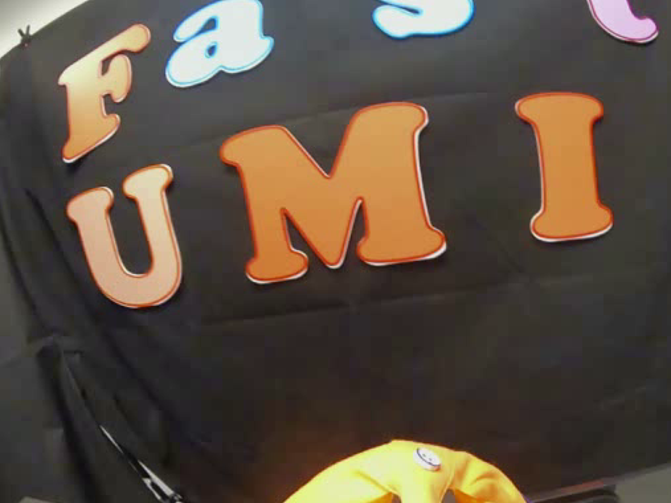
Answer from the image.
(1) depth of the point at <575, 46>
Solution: 65.7 centimetres
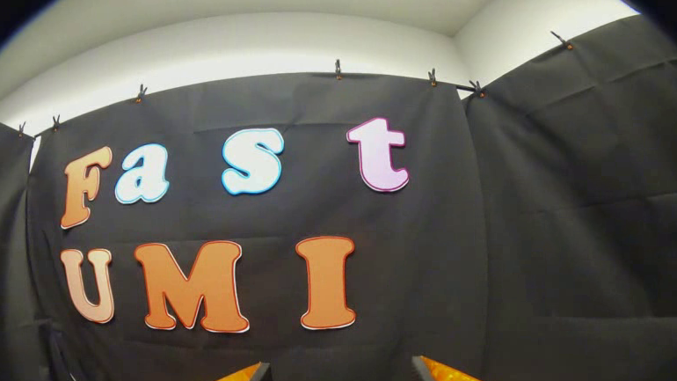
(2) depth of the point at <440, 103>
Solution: 114.4 centimetres
